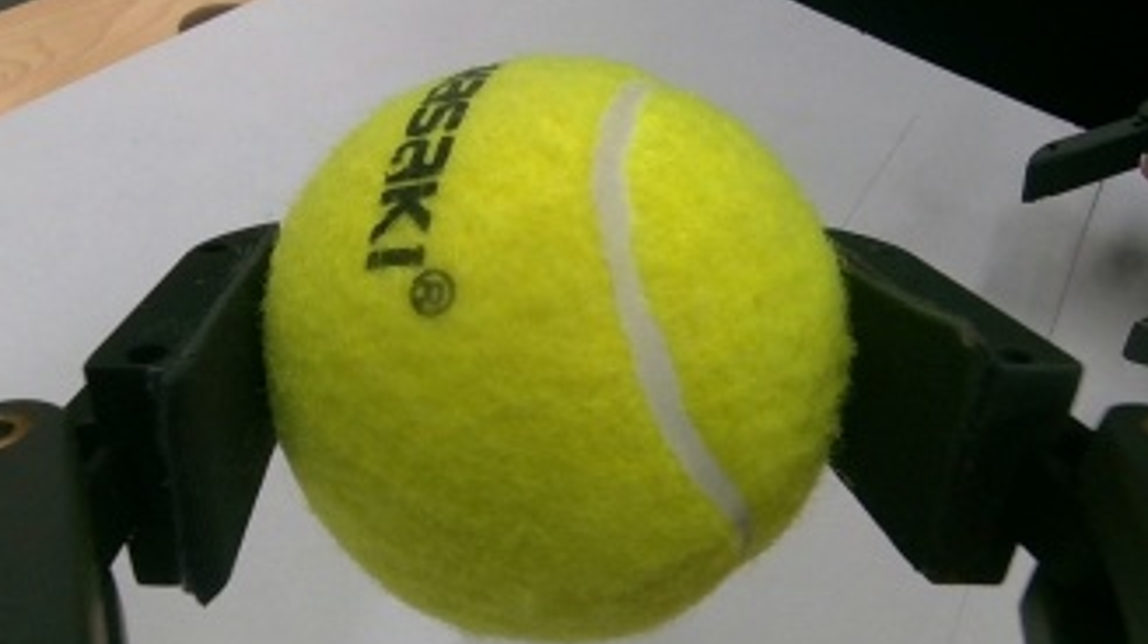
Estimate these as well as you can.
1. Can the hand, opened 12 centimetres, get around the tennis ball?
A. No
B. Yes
B. Yes
